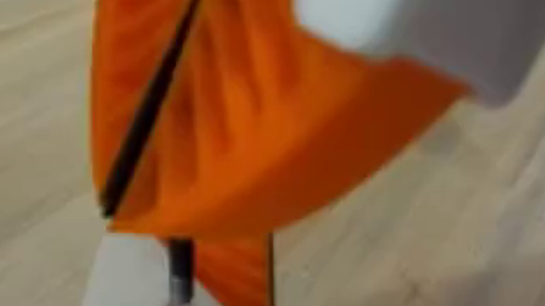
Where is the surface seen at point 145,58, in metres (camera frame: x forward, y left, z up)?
(0.150, 0.030, 0.022)

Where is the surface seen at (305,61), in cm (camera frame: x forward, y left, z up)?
(9.9, -0.5, 1.4)

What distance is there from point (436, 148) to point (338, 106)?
16.56 inches

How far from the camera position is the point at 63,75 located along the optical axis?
0.53 meters

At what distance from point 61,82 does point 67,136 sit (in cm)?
7.8

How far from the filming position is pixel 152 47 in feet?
0.49

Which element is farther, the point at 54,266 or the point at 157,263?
the point at 54,266

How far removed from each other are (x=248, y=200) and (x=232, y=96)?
19mm

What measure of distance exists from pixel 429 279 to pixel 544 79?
308mm

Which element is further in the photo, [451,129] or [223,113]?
[451,129]

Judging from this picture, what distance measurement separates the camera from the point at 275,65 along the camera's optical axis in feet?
0.34

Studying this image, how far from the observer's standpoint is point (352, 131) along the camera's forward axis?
98 millimetres

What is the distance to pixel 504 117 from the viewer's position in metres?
0.54

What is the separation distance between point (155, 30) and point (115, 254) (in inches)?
2.20

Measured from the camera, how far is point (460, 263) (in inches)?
15.70

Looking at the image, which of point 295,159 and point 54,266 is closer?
point 295,159

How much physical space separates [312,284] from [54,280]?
14.9 cm

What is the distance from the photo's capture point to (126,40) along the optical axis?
0.15 meters

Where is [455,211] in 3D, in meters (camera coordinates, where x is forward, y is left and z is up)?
(0.438, -0.126, -0.040)

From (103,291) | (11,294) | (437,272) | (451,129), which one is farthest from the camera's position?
(451,129)

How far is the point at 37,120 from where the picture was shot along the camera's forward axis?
18.85 inches

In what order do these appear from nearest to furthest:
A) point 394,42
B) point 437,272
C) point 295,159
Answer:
point 394,42, point 295,159, point 437,272

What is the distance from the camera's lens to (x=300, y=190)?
0.11 metres
